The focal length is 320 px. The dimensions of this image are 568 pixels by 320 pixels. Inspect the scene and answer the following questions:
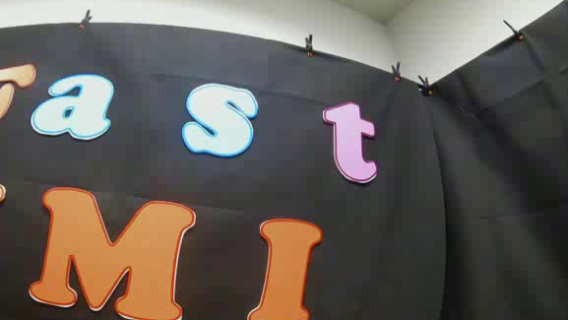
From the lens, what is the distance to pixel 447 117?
4.145 feet

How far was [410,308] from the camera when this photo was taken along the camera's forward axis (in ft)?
2.622

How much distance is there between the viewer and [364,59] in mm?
2311

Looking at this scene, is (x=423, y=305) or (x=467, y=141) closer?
(x=423, y=305)

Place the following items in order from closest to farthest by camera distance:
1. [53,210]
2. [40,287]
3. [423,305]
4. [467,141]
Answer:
1. [40,287]
2. [53,210]
3. [423,305]
4. [467,141]

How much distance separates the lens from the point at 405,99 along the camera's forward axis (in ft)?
4.050

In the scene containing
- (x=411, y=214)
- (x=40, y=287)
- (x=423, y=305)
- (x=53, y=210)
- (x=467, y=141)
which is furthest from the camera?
(x=467, y=141)

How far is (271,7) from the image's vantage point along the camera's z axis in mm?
2164

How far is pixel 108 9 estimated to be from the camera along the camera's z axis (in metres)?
1.582

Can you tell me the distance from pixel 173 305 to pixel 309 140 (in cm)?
61.7

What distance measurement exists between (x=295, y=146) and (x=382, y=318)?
59.3cm

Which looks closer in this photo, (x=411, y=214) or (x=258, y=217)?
(x=258, y=217)

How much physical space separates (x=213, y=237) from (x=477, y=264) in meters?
0.843

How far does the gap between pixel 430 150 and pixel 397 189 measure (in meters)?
0.305

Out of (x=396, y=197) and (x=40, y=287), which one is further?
(x=396, y=197)

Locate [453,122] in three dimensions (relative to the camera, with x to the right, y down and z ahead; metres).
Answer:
(0.729, -0.209, 1.240)

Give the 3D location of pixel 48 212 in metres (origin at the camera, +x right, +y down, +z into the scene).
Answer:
(-0.541, 0.122, 0.597)

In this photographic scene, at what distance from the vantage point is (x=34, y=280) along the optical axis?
0.514 metres

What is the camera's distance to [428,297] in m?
0.838

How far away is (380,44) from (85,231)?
2.651 meters

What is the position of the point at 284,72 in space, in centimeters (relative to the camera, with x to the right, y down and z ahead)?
(1.2, -33.2, 103.8)

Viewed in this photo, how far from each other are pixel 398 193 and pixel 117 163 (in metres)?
0.808

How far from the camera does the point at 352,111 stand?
105.3 cm
